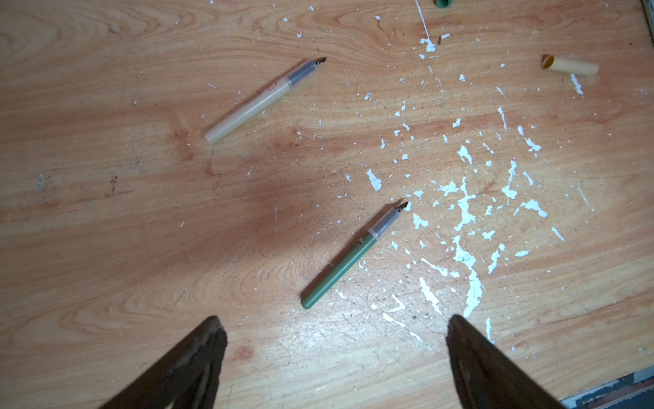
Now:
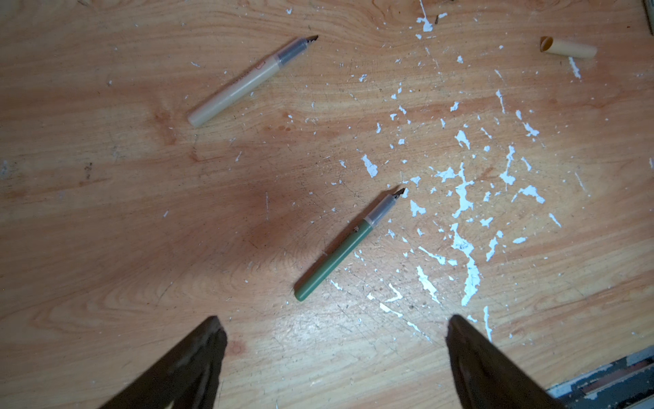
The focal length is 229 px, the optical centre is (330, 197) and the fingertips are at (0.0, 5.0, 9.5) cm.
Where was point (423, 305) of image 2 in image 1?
[426, 316]
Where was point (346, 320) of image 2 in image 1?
[350, 329]
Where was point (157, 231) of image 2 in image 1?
[174, 240]
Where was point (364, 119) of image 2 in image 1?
[369, 135]
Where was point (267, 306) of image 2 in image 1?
[275, 313]
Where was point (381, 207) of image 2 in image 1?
[385, 220]
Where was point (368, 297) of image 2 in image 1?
[371, 307]
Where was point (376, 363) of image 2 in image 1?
[379, 372]
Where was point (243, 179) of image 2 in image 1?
[254, 192]
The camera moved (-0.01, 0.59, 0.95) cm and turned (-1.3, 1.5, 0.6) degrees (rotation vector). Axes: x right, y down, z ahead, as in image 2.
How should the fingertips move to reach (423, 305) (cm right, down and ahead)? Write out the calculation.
Match in image 1: (426, 316)
Lens distortion: small
Corrected for the turn = (426, 316) rotated by (1.3, -1.5, -0.6) degrees = (419, 307)
Parallax in x = 419 - 423 = -4 px, too small to triangulate
Depth ≈ 20.4 cm
Right of the camera ≈ 8.3 cm
Down from the camera ≈ 9.0 cm
From the fingertips = (right, down, depth) - fingertips = (8.3, 9.0, 20.4) - (0.0, 5.0, 9.5) = (8.3, 4.0, 10.9) cm
Between the fingers? no
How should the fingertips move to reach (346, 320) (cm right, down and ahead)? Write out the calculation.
Match in image 1: (350, 329)
Lens distortion: small
Corrected for the turn = (350, 329) rotated by (1.3, -1.5, -0.6) degrees = (345, 322)
Parallax in y = 322 - 320 = 2 px, too small to triangulate
Depth ≈ 19.2 cm
Right of the camera ≈ 1.3 cm
Down from the camera ≈ 9.6 cm
From the fingertips = (right, down, depth) - fingertips = (1.3, 9.6, 19.2) - (0.0, 5.0, 9.5) = (1.3, 4.6, 9.7) cm
Between the fingers? no
